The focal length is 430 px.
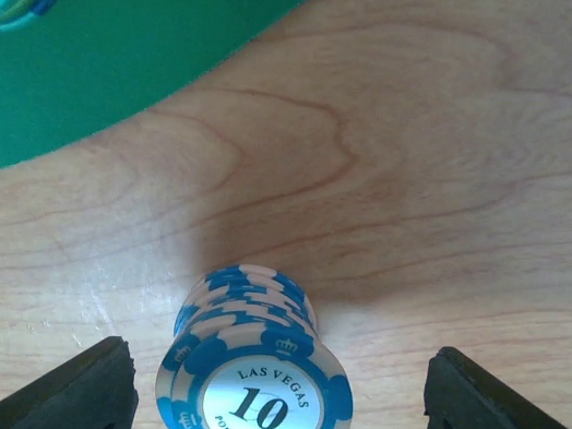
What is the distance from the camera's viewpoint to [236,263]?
12.0 centimetres

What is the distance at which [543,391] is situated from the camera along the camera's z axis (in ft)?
0.420

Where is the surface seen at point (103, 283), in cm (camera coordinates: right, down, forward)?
(-5.3, 2.0, 12.3)

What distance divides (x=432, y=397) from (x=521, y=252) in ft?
0.164

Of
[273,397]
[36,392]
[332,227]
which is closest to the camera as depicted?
[36,392]

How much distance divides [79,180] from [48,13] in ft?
0.136

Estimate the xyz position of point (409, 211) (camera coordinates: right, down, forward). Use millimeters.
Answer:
(33, -1, 114)

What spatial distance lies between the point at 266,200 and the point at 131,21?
0.055 meters

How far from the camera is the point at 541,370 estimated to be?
12.6 cm

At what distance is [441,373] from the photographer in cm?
8.6

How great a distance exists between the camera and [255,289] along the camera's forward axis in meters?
0.110

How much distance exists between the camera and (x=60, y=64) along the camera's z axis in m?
0.104

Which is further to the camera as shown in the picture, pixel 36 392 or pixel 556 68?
pixel 556 68

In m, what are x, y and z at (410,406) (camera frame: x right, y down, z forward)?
(0.038, 0.059, 0.131)

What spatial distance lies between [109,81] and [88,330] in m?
0.074

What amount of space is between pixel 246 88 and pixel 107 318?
3.09 inches

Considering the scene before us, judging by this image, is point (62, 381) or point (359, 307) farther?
point (359, 307)

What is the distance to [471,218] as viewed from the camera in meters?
0.114

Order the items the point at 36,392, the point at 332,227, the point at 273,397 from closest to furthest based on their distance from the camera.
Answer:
the point at 36,392 → the point at 273,397 → the point at 332,227

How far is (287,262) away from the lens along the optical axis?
11.9 centimetres

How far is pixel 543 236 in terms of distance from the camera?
4.51 inches

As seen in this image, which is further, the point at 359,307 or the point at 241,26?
the point at 359,307
